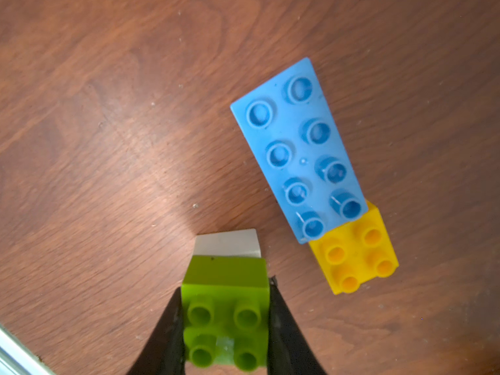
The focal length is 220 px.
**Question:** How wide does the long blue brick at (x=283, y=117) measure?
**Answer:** 3.1 centimetres.

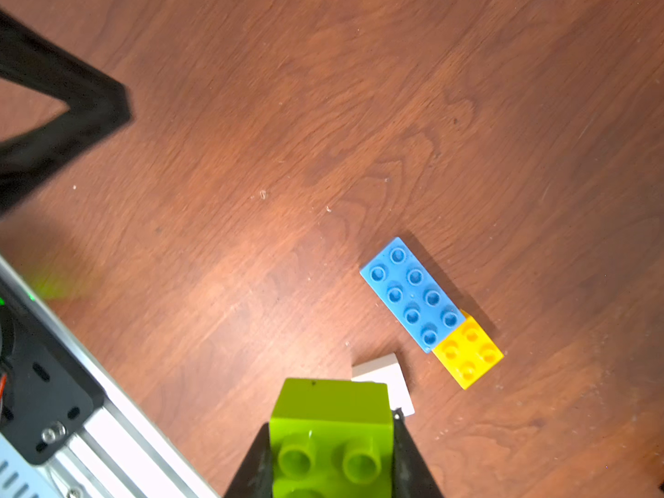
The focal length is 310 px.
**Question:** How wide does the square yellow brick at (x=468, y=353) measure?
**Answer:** 3.1 centimetres.

